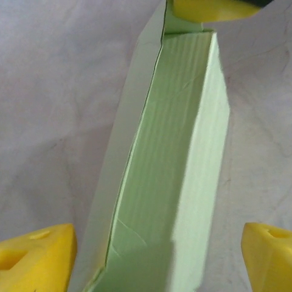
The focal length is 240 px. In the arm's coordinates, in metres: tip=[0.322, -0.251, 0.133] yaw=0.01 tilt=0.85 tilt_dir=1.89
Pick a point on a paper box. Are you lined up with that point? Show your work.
Paper box: at (172, 152)
Spot straight below the gripper: (202, 234)
Error right in the image ~ 0.004 m
Error up in the image ~ 0.036 m
Image right, in the arm's axes = (cos(yaw), sin(yaw)) = (cos(0.01), sin(0.01)) = (1.000, 0.010)
Image up, in the arm's axes = (-sin(yaw), cos(yaw)) = (-0.010, 1.000)
Move = error right * image right + error up * image up = 0.004 * (1.000, 0.010) + 0.036 * (-0.010, 1.000) = (0.004, 0.036) m
Target = tip + move = (0.322, -0.251) + (0.004, 0.036) = (0.326, -0.215) m
Distance to move = sqrt(0.004**2 + 0.036**2) = 0.036 m
Lined up (within 0.02 m)? 0.036 >= 0.02, so no
